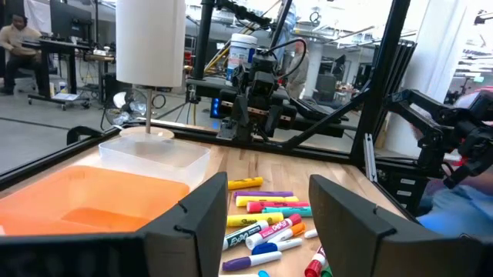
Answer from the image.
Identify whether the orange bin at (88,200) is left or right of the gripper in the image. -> Left
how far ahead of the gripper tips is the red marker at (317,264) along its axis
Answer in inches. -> About 5.1 in
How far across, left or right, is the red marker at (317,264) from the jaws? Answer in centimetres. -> Right by 7.1 cm
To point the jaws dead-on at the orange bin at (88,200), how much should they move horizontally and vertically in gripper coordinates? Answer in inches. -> Left by 10.2 in, down by 6.3 in
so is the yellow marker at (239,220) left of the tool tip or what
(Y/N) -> Y
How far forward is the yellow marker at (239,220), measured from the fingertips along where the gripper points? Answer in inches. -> About 8.2 in
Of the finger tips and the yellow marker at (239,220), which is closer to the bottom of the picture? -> The yellow marker at (239,220)
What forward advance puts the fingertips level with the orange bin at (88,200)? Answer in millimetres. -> About 229 mm
